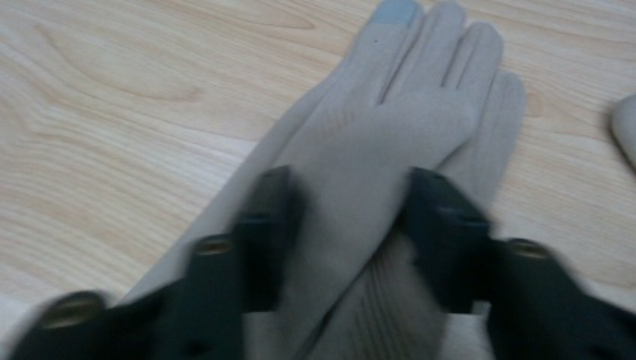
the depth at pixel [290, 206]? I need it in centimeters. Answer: It's roughly 8.8 centimeters from the lens.
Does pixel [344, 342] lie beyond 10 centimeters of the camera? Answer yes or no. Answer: No
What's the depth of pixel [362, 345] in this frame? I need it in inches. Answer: I'd estimate 3.0 inches.
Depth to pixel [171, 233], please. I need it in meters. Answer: 0.112 meters, roughly.
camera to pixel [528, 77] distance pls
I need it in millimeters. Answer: Estimated at 148 millimeters.
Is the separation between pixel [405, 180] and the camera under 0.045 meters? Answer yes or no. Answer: No
